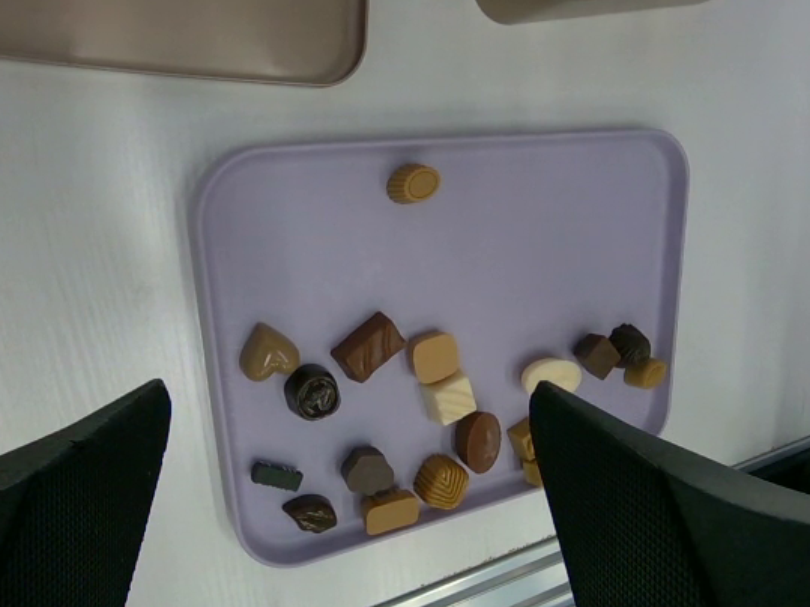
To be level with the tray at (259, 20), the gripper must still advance 19.0 centimeters.
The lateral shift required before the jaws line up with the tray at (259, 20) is 4.1 centimeters to the left.
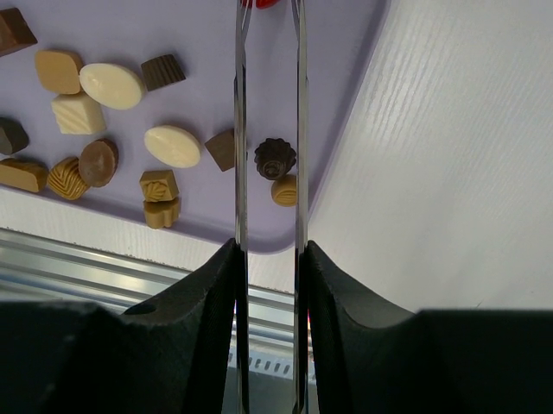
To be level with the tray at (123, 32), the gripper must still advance 13.2 centimeters.
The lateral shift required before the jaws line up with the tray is 9.3 centimeters to the left.
